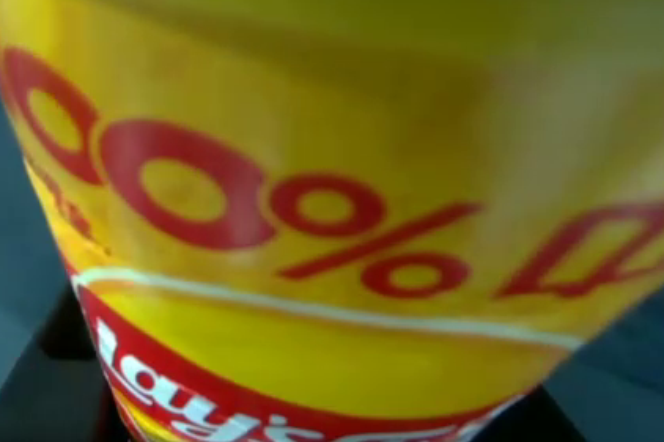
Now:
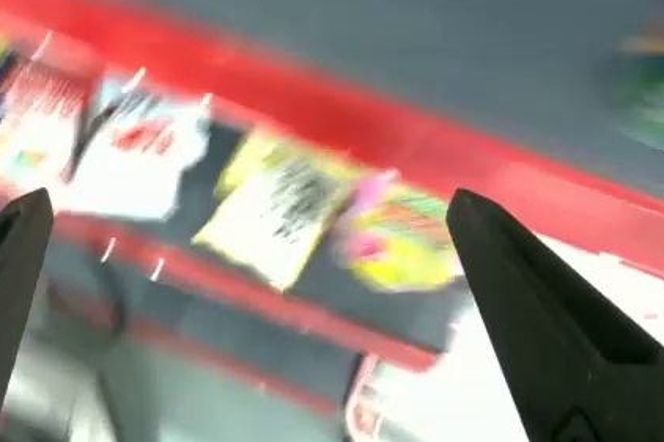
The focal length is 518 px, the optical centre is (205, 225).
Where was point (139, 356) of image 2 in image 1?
out of view
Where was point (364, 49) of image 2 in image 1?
out of view
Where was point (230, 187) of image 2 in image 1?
out of view
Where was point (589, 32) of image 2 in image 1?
out of view
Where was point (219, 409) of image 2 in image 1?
out of view
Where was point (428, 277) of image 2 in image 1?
out of view
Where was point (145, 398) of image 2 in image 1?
out of view
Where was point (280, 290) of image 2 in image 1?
out of view
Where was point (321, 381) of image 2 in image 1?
out of view
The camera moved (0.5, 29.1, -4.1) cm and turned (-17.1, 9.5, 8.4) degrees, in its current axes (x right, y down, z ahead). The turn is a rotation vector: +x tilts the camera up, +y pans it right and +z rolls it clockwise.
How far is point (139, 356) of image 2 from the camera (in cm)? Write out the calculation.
Same point in image 1: out of view, so can't triangulate
Depth ≈ 110.0 cm
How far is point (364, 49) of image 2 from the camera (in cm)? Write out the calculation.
Same point in image 1: out of view, so can't triangulate
Depth ≈ 26.4 cm
